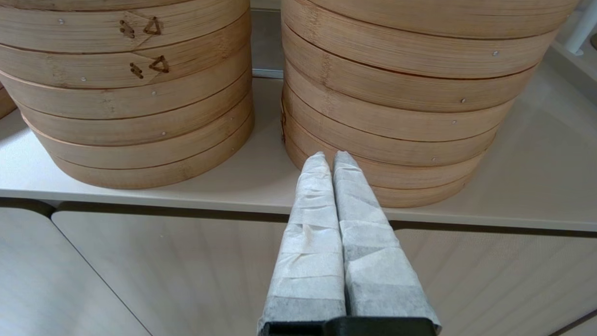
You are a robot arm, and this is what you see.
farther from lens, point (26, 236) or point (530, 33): point (26, 236)
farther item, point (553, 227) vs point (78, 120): point (553, 227)
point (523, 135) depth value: 16.7 inches
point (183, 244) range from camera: 15.3 inches
